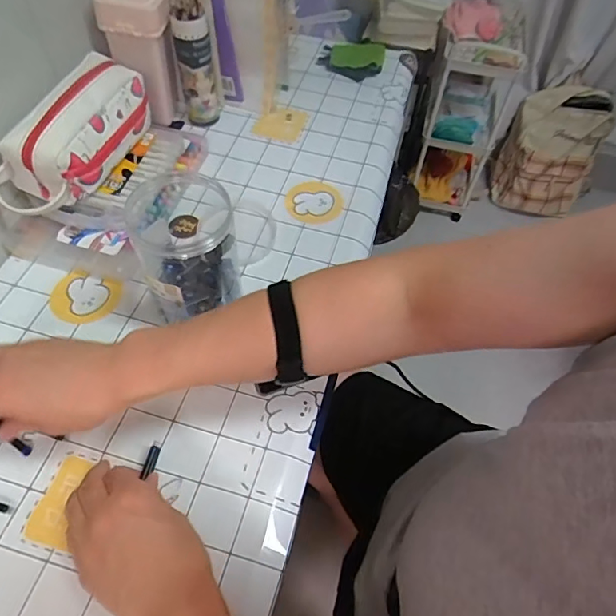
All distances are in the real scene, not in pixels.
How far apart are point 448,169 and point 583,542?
1.713 meters

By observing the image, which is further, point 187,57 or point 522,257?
point 187,57

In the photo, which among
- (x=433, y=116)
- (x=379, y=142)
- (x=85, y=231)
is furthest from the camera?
(x=433, y=116)

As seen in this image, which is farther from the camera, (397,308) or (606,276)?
(397,308)

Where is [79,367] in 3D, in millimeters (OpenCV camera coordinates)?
(-180, 47, 390)

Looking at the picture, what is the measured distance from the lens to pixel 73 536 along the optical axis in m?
0.375

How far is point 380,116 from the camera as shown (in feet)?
2.669

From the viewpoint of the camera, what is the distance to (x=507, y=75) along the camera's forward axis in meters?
1.394

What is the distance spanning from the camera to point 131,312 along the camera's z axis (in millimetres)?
585

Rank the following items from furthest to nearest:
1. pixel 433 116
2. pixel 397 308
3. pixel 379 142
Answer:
1. pixel 433 116
2. pixel 379 142
3. pixel 397 308

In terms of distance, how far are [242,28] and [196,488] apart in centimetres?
62.4

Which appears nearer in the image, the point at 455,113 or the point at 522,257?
the point at 522,257

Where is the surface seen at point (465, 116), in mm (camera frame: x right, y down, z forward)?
(504, -615, 1560)

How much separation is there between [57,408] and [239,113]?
58.2cm

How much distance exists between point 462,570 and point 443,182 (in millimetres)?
1639

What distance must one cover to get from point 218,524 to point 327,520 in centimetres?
65.5

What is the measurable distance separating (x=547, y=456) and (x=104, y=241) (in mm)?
518

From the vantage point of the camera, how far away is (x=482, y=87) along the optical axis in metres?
1.691

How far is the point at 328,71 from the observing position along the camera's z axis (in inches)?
34.76

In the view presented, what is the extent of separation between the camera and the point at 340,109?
82.2 centimetres

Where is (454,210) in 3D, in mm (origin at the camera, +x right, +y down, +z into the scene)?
(533, -356, 1780)

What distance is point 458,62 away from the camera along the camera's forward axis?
137.6cm

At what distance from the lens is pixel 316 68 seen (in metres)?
0.892
